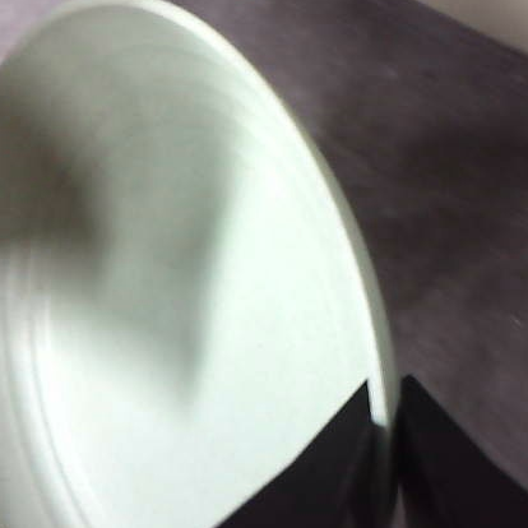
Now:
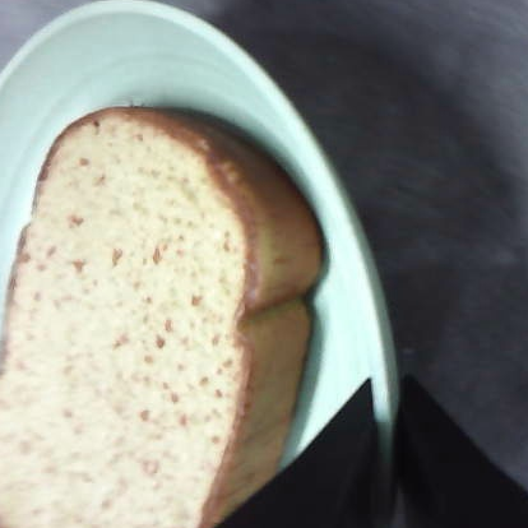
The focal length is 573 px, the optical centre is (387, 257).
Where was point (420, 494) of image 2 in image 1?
on the gripper
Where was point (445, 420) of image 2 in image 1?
on the gripper
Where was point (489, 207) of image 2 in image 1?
out of view
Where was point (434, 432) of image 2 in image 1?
on the gripper
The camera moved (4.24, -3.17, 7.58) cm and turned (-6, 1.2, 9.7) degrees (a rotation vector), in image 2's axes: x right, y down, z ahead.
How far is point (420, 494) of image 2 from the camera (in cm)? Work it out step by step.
Same point in image 1: it moves with the camera, so can't triangulate
Depth by eye ≈ 9.1 cm
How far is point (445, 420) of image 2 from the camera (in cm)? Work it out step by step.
Same point in image 1: it moves with the camera, so can't triangulate
Depth by eye ≈ 9.9 cm
